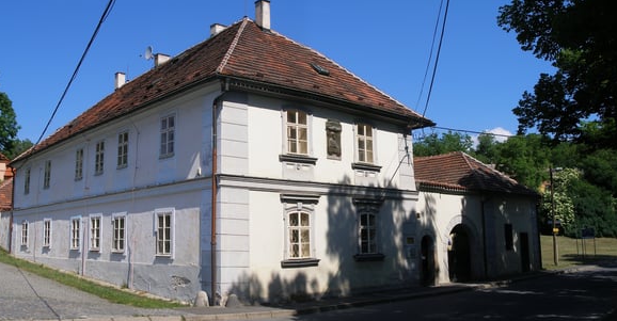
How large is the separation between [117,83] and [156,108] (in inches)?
499

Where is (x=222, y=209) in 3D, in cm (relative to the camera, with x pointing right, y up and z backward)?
(-233, -133, -1486)

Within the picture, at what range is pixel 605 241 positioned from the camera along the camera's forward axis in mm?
57991

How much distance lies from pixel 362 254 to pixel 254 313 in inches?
232

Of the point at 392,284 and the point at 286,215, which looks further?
the point at 392,284

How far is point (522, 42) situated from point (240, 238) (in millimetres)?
9944

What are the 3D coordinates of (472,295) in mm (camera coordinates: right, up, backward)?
(5449, -4508, -18291)

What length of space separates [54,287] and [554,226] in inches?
1177

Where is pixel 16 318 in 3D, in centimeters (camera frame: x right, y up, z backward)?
(-593, -321, -1110)

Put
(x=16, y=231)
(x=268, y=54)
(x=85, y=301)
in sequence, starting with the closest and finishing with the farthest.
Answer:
(x=85, y=301) < (x=268, y=54) < (x=16, y=231)

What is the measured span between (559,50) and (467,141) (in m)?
63.7

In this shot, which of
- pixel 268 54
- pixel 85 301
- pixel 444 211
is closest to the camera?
pixel 85 301

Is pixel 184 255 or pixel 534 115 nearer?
pixel 184 255

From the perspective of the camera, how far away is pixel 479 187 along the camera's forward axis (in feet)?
78.1

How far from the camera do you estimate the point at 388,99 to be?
2130 cm

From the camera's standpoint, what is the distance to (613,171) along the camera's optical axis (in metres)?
65.2

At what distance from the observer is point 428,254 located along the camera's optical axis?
21.9 m

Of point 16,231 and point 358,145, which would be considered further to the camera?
point 16,231

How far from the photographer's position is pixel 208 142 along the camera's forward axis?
15.5 m

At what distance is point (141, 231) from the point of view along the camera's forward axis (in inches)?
712

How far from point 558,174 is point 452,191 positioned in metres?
46.0

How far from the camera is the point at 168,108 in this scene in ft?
57.2

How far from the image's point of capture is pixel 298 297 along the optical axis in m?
16.2
